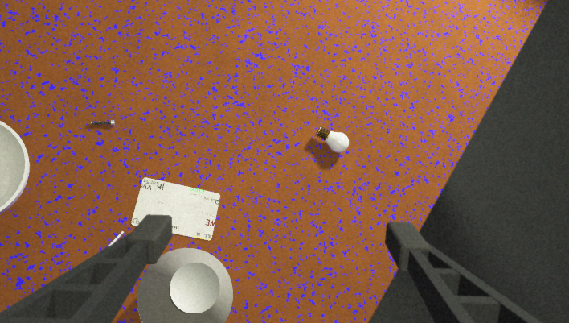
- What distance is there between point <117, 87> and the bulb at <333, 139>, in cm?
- Roughly 26.0 cm in a straight line.
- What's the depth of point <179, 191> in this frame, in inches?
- 20.1 in, roughly.
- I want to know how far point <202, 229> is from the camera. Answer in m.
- Looks like 0.505 m.
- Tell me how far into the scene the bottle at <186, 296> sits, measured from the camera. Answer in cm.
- Roughly 27.7 cm from the viewpoint.
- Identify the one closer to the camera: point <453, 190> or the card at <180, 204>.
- Should be the card at <180, 204>.
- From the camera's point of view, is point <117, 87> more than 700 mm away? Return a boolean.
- False
